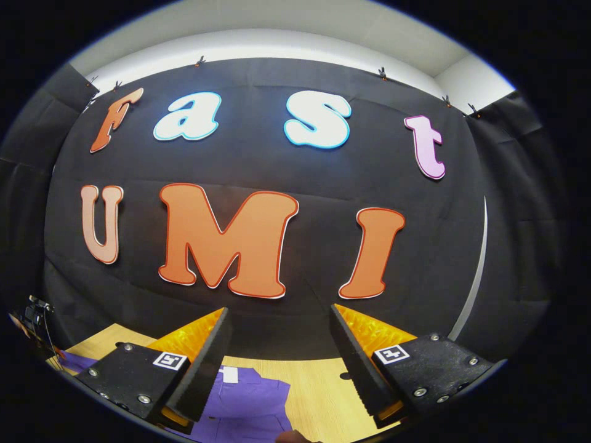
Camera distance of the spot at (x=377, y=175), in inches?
It's about 19.1 in away.
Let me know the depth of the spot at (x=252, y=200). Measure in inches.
I'd estimate 17.2 in.
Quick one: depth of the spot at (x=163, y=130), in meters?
Somewhere near 0.425 m.
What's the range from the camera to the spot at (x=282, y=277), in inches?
Looks like 18.5 in.
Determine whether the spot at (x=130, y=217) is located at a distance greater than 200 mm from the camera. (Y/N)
Y
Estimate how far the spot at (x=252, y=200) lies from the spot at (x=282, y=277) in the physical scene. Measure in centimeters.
About 22.3 cm.
